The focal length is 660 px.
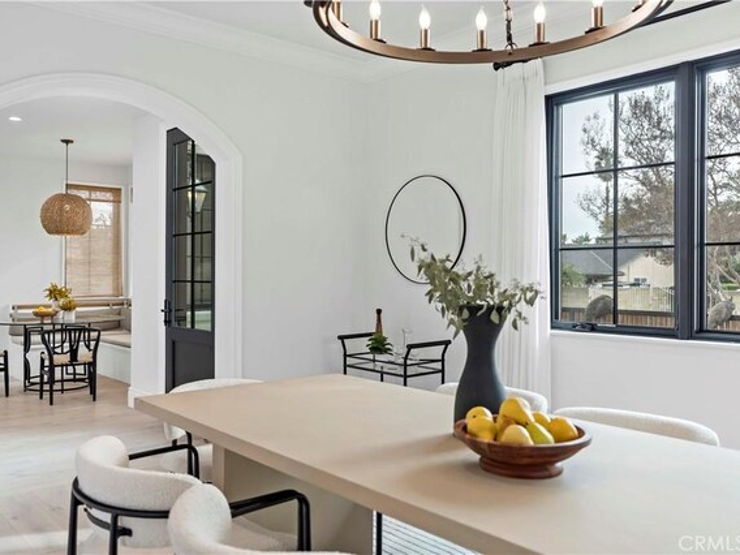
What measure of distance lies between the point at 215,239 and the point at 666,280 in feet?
9.46

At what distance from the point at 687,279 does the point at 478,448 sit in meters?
2.47

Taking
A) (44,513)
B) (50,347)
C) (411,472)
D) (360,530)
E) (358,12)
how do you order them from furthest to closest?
(50,347) > (358,12) > (44,513) > (360,530) > (411,472)

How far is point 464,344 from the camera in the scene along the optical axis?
4539mm

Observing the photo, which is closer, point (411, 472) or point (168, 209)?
point (411, 472)

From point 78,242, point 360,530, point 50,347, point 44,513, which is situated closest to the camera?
point 360,530

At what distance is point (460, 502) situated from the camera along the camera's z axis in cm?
137

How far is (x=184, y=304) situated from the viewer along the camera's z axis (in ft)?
17.4

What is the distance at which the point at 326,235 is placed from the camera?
16.6 feet

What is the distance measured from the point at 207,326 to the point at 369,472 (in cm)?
365

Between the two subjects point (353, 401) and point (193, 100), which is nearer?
point (353, 401)

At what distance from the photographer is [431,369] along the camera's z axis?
15.0ft

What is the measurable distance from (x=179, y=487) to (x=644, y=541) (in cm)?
106

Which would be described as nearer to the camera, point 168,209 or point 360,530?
point 360,530

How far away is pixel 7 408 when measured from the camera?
595cm

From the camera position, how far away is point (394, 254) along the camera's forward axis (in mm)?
5038

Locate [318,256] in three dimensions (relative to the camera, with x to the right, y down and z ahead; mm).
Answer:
(-389, -162, 5003)

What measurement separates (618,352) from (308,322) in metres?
2.20

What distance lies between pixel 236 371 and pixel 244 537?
9.04 ft

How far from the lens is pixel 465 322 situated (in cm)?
189

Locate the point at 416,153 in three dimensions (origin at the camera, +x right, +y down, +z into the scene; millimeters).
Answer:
(338, -911, 4878)

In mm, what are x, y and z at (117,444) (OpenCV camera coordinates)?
(-761, 505, 1986)

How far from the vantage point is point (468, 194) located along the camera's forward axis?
177 inches
